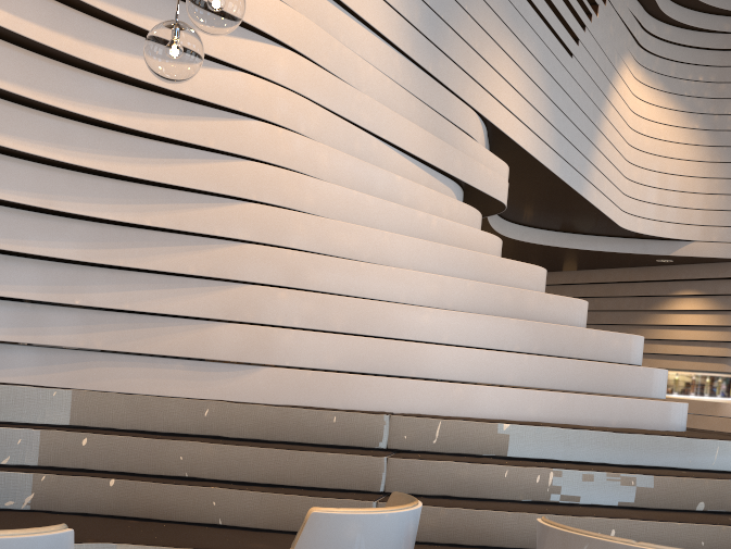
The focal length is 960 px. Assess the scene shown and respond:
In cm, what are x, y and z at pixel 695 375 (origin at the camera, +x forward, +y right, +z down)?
(1259, 421, 131)

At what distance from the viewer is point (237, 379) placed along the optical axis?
13.9 ft

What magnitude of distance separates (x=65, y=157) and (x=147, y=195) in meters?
0.41

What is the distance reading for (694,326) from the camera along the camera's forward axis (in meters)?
12.1

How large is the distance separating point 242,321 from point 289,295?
10.1 inches

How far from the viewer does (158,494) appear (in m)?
3.94

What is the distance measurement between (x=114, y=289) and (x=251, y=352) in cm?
67

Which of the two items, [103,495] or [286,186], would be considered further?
[286,186]

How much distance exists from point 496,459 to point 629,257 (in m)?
7.71

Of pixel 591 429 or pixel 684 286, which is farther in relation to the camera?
pixel 684 286

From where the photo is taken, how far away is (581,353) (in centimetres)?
535

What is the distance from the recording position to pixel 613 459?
4.78m

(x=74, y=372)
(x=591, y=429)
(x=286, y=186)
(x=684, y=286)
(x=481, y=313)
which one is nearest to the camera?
(x=74, y=372)

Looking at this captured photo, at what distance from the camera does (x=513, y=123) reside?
730cm

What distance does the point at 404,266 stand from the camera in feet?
16.2

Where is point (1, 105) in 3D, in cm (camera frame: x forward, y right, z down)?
(351, -134, -62)

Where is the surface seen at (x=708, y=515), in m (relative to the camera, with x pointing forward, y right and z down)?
(4.62, 1.63, 1.15)

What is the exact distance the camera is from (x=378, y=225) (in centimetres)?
495

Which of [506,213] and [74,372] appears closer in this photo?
[74,372]

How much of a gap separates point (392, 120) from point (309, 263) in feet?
4.15

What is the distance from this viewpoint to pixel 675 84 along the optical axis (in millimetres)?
11388

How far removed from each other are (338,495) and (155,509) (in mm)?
786

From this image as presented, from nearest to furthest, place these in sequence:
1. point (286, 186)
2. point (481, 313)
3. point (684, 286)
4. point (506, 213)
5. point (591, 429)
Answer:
point (286, 186) → point (591, 429) → point (481, 313) → point (506, 213) → point (684, 286)
